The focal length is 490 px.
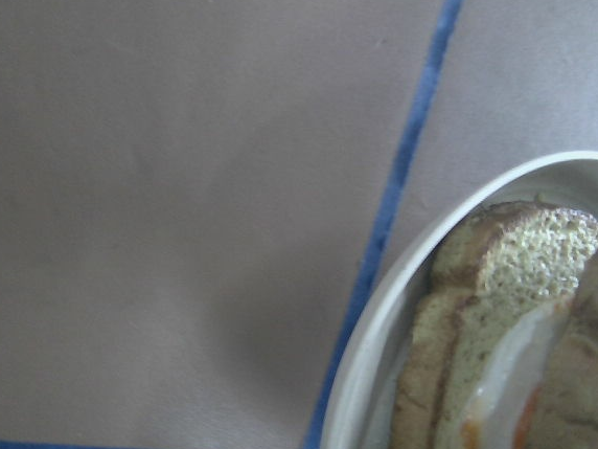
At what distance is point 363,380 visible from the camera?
16.0 cm

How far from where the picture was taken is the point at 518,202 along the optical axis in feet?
0.555

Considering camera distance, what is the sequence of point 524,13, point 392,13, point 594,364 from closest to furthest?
point 594,364
point 392,13
point 524,13

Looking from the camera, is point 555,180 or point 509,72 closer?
point 555,180

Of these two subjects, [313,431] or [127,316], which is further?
[313,431]

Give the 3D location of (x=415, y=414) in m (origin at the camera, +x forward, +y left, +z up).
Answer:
(0.155, -0.037, -0.060)

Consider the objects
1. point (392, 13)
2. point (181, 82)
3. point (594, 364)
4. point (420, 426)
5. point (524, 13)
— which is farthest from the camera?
point (524, 13)

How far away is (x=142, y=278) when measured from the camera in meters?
0.184

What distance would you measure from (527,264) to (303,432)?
12.2cm

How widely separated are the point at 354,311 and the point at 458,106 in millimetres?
106

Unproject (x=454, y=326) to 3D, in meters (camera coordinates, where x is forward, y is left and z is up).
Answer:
(0.156, -0.049, -0.032)

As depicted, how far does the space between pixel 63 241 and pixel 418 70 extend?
163 mm

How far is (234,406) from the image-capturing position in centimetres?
20.4

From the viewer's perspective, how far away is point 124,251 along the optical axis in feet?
0.593

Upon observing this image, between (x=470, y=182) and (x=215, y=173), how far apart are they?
125mm

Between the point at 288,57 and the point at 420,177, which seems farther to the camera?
the point at 420,177

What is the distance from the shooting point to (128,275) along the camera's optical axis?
182mm

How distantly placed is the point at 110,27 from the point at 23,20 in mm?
27

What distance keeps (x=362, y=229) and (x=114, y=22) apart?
12.6cm

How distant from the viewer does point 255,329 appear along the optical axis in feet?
0.659

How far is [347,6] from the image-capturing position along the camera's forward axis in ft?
0.657

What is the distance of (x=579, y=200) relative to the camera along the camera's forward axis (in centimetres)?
20.6

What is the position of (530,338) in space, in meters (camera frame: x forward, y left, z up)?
(0.149, -0.070, -0.034)
